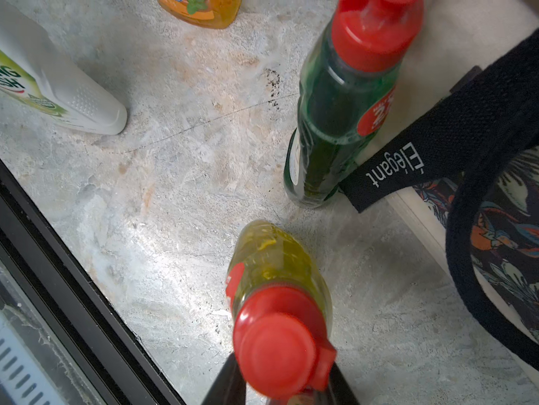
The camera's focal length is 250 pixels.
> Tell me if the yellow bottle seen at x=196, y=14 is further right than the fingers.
no
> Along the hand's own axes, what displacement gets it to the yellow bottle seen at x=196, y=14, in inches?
left: 3.4; up: 6.0; forward: 10.8
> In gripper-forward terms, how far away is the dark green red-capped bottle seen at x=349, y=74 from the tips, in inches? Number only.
2.0
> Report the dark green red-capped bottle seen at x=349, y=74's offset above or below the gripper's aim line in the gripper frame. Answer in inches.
up: 3.6
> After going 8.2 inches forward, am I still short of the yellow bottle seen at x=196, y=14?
yes
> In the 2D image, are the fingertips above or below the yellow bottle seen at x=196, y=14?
below
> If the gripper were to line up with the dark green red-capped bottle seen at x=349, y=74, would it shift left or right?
right
